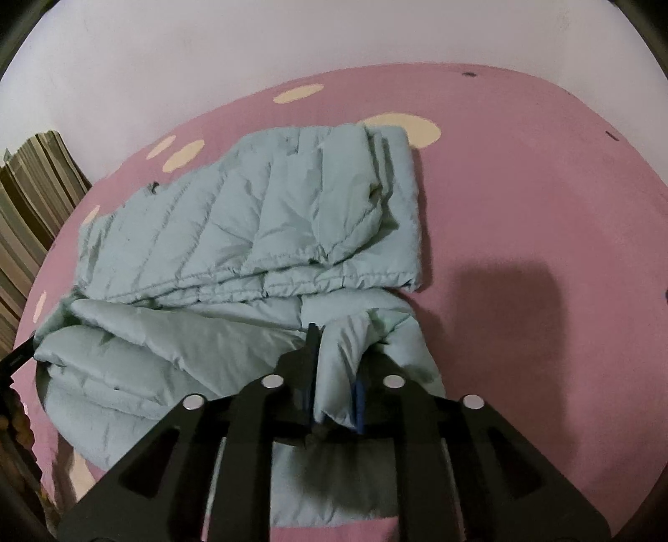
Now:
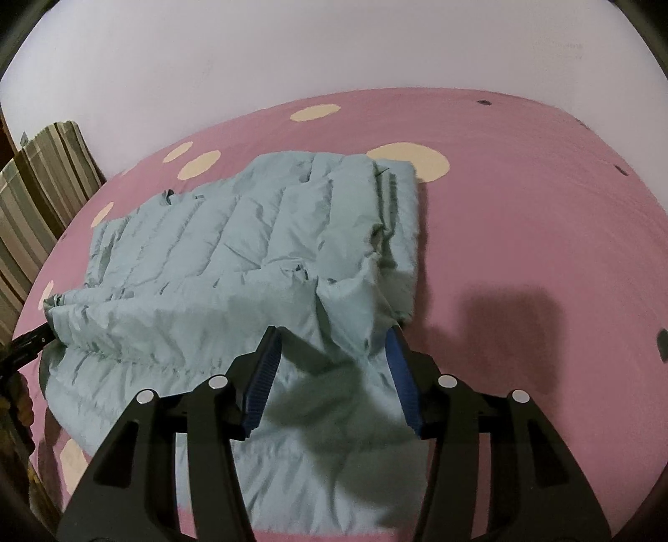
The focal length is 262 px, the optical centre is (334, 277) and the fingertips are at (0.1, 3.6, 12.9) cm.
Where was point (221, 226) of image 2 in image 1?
[208, 206]
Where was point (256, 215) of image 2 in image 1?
[245, 190]
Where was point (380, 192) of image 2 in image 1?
[373, 153]
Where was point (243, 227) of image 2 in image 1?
[231, 204]
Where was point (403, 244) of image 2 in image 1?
[403, 205]
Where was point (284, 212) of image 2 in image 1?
[275, 183]
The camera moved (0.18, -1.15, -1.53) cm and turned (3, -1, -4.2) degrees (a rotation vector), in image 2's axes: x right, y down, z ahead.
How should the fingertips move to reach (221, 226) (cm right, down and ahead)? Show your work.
Same point in image 1: (208, 206)
Lens distortion: too large to triangulate
Depth by eye ≈ 23.2 cm
Right of the camera ≈ -10.9 cm
Down from the camera ≈ -4.9 cm
From the fingertips = (right, down, depth) − fingertips = (-10.9, -4.9, 23.2) − (0.1, 3.6, 12.9) = (-11.0, -8.5, 10.3) cm
Between the fingers? no
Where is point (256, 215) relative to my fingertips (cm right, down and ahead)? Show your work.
Same point in image 1: (245, 190)
Lens distortion: too large to triangulate
Depth by eye ≈ 23.0 cm
Right of the camera ≈ -7.2 cm
Down from the camera ≈ -5.7 cm
From the fingertips = (right, down, depth) − fingertips = (-7.2, -5.7, 23.0) − (0.1, 3.6, 12.9) = (-7.3, -9.3, 10.1) cm
Between the fingers? no
